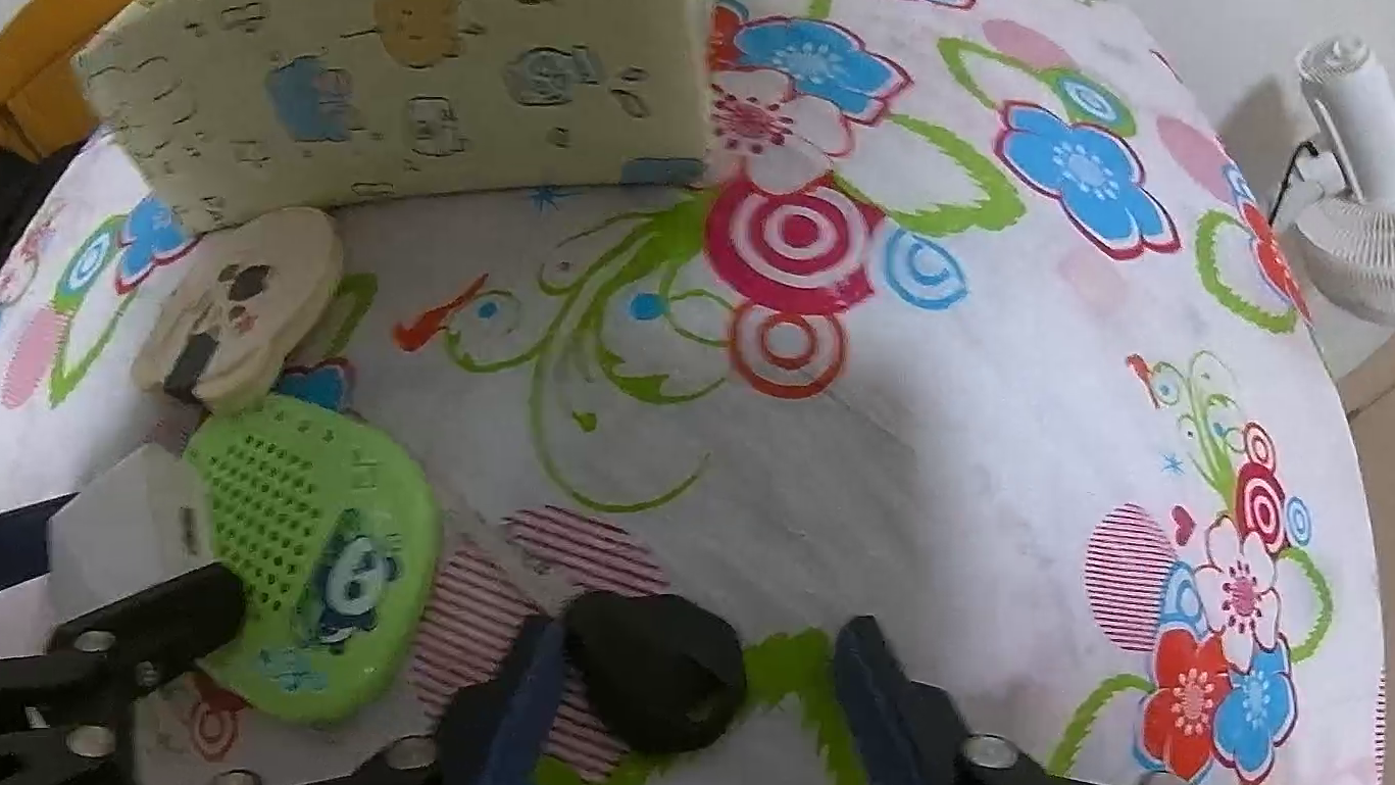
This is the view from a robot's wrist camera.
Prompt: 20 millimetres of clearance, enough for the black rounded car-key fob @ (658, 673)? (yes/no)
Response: No

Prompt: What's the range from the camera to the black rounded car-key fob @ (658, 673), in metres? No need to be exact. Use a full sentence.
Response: The black rounded car-key fob @ (658, 673) sits 0.11 metres from the camera.

